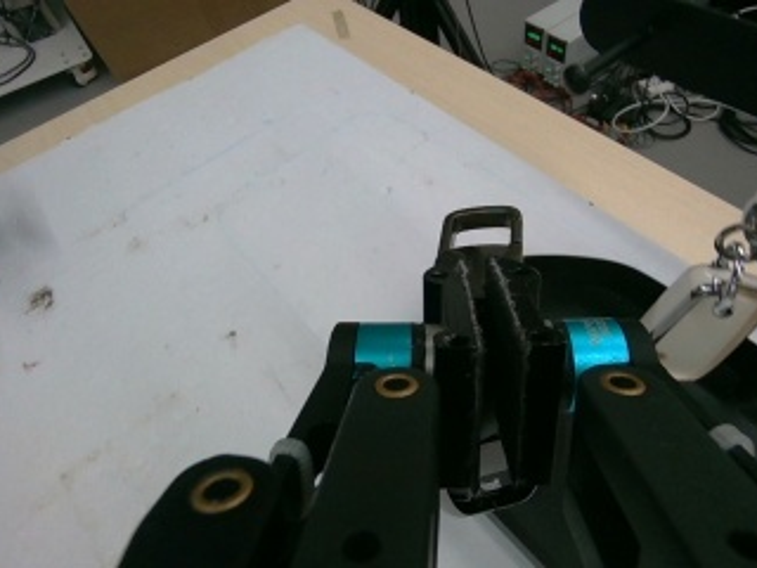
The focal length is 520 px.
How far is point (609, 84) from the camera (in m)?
1.416
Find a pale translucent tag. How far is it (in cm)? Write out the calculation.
Location: (710, 315)
Edges: (674, 281), (737, 345)
Apparent span = sqrt((737 - 674)^2 + (345 - 281)^2) = 90 px
Actual span: about 3.7 cm
Distance = focal length * actual span / apparent span = 520 * 3.7 / 90 = 21.4 cm
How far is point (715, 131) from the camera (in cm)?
129.8
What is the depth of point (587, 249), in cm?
34.7
